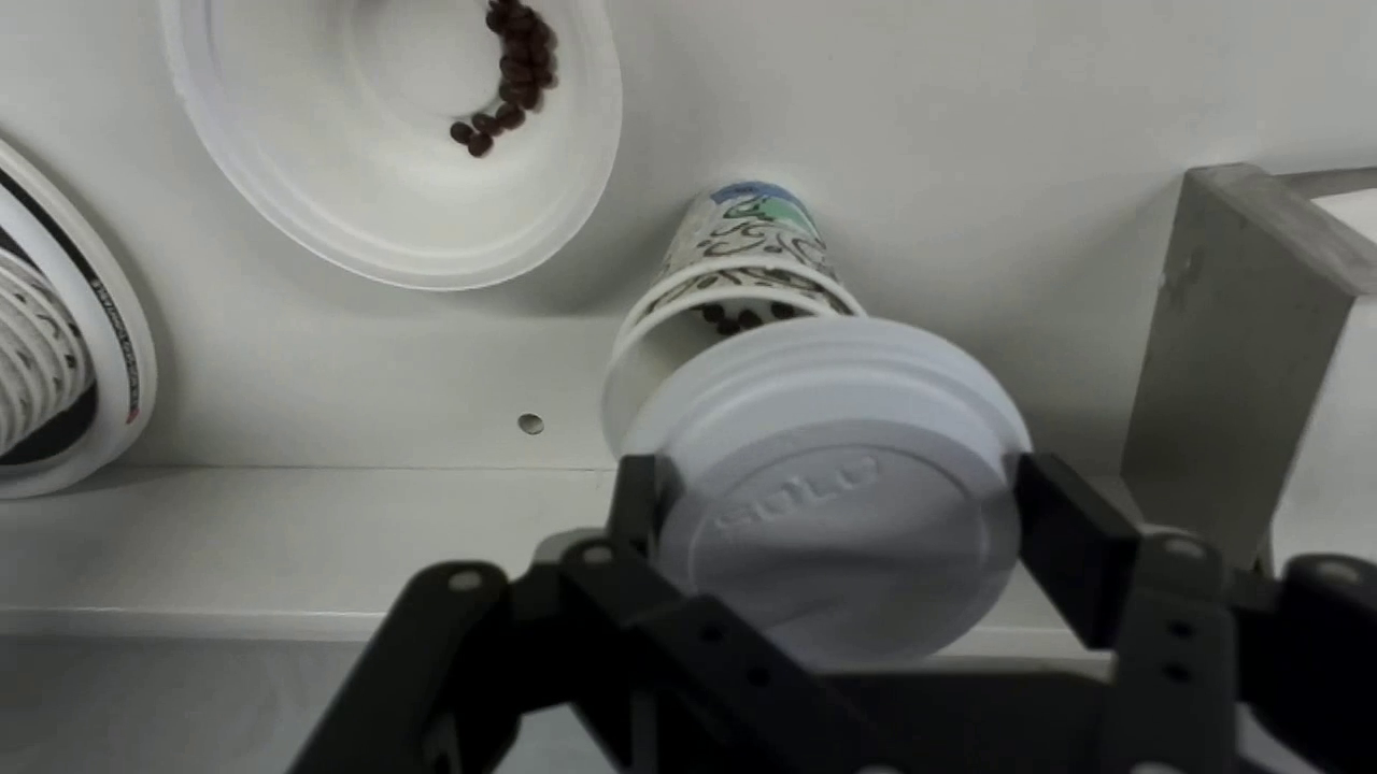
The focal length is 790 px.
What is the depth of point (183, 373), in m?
0.415
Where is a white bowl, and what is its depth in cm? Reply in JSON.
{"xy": [399, 214], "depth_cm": 31.8}
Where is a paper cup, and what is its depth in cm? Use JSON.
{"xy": [742, 232], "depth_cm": 25.9}
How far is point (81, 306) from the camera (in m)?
0.351
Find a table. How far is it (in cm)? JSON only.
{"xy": [967, 87], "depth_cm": 30.6}
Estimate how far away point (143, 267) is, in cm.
37.9
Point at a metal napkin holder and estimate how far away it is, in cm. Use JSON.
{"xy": [1236, 356], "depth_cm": 28.8}
